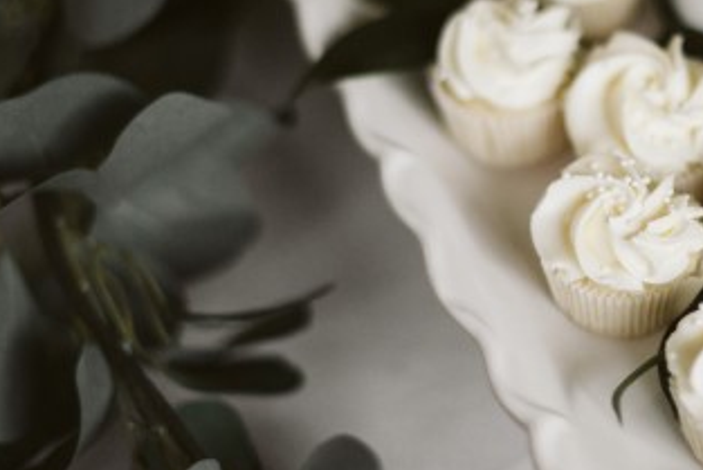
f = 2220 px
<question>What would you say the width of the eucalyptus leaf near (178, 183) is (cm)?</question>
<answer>4.6 cm, roughly.</answer>
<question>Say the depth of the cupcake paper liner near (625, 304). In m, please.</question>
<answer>It's 0.572 m away.</answer>
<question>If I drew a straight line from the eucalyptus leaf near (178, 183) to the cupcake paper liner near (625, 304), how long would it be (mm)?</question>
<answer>Best guess: 138 mm.</answer>
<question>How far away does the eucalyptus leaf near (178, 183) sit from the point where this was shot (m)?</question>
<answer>Roughly 0.624 m.</answer>
